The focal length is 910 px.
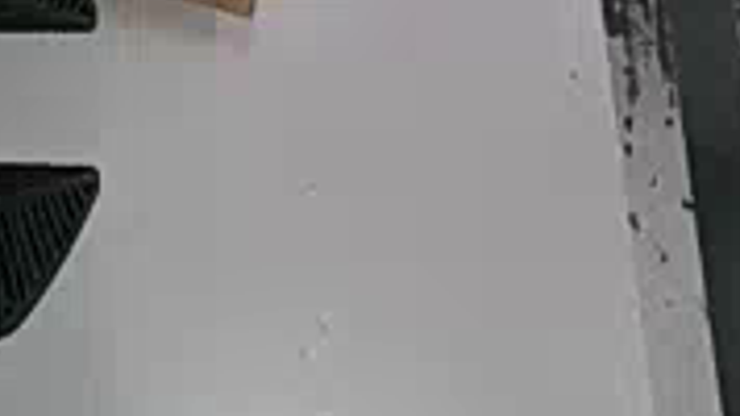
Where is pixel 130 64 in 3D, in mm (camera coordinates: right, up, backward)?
(-82, 50, -308)

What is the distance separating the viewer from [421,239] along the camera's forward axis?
1.289 ft

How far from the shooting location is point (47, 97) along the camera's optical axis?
288 millimetres

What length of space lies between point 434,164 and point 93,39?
0.162 meters

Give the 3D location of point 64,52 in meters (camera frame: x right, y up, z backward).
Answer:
(-0.100, 0.051, -0.293)

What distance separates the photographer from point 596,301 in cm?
47.0

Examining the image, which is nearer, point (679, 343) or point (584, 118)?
point (584, 118)

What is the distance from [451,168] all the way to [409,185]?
28 millimetres

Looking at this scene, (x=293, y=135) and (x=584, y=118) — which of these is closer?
(x=293, y=135)

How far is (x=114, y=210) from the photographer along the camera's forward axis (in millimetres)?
302

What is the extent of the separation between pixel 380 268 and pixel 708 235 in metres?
1.793

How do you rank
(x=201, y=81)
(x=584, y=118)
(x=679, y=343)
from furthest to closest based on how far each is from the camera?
(x=679, y=343), (x=584, y=118), (x=201, y=81)

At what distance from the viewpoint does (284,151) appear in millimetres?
348

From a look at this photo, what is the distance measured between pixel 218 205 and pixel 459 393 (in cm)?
14.2

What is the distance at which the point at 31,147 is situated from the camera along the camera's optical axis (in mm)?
284

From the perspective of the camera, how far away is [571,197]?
0.464m

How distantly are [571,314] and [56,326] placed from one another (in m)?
0.259

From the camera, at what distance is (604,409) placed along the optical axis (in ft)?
1.531

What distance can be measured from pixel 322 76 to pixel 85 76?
0.330 ft

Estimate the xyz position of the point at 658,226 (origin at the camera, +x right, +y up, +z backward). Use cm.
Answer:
(59.5, -3.5, -187.4)

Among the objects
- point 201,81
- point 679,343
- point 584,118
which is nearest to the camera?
point 201,81

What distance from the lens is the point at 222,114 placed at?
1.087 ft
